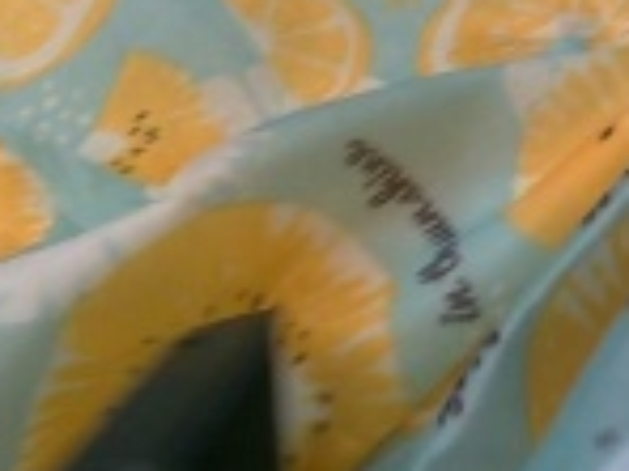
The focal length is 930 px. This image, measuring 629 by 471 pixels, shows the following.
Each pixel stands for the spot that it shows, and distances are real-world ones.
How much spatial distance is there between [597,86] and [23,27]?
105 millimetres

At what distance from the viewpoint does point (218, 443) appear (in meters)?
0.078

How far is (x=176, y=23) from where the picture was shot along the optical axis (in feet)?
0.541

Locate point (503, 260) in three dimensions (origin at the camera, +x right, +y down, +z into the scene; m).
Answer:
(0.020, 0.003, 0.094)

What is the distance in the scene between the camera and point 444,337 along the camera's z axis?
0.306 feet

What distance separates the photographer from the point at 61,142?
0.159m

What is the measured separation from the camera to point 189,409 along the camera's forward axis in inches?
3.08

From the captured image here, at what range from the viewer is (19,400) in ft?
0.312

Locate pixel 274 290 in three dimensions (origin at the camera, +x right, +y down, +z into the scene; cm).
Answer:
(-0.4, 0.6, 10.0)

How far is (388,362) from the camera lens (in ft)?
0.313

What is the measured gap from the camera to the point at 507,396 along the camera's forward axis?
0.264 feet

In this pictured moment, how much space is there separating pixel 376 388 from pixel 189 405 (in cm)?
2.3

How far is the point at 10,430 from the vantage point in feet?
0.311

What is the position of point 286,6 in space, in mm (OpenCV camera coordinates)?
(-4, -39, 167)
